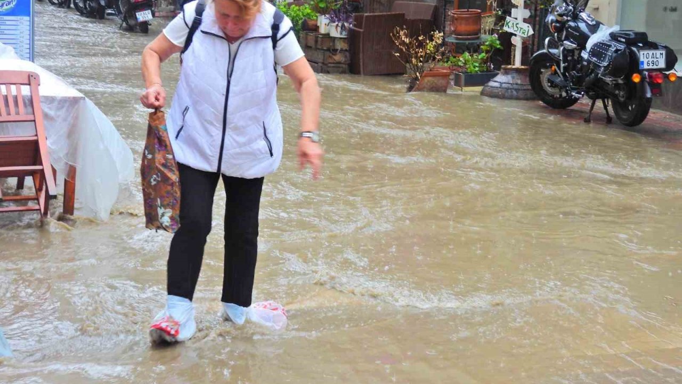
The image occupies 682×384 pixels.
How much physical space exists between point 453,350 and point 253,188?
1034 mm

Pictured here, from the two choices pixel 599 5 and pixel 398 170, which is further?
pixel 599 5

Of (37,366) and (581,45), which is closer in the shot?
(37,366)

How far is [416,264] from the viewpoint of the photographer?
447cm

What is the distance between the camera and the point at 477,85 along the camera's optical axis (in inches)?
452

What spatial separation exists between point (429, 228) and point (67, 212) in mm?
2239

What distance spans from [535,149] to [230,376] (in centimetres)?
513

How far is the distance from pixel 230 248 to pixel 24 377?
929 millimetres

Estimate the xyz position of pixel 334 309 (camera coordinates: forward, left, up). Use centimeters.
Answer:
(380, 3, -54)

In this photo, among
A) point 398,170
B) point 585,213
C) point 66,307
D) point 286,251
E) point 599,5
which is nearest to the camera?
point 66,307

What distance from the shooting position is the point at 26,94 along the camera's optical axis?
4832 millimetres

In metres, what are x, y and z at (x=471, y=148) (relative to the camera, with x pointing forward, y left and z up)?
(7.48, -1.18, 0.40)

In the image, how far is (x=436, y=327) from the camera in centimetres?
358

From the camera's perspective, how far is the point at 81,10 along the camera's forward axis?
24828 mm

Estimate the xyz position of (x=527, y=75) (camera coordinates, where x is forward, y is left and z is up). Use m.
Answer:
(10.53, -2.38, 1.48)

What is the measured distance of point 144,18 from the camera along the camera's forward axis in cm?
1944

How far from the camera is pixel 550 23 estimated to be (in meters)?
9.65

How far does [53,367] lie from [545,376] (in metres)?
1.82

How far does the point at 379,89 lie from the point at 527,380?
8540mm

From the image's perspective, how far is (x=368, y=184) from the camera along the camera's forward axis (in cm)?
618

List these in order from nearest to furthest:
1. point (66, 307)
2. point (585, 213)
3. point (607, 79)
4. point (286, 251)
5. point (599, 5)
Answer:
point (66, 307), point (286, 251), point (585, 213), point (607, 79), point (599, 5)

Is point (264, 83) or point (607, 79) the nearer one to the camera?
point (264, 83)

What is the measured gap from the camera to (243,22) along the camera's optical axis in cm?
299
